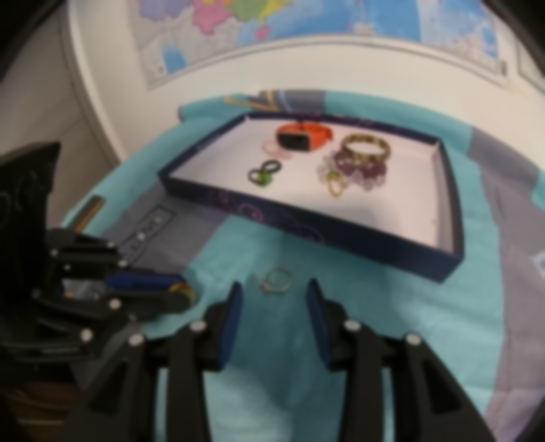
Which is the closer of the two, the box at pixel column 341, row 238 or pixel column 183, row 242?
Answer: box at pixel column 341, row 238
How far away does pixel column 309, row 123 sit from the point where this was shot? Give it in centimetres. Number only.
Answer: 25.3
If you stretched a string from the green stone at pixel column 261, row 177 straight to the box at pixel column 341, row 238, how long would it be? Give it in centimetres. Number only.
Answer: 10.6
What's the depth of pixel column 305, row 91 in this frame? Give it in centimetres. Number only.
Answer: 30.7
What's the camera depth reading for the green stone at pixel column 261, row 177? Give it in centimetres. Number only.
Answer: 20.0
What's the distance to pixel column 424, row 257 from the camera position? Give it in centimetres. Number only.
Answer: 10.1
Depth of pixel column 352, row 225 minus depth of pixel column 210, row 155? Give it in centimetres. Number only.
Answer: -14.5
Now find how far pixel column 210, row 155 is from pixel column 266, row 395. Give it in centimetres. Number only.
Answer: 27.5
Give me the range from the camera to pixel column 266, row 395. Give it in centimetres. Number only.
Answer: 9.0
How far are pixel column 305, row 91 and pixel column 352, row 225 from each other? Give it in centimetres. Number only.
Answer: 31.5
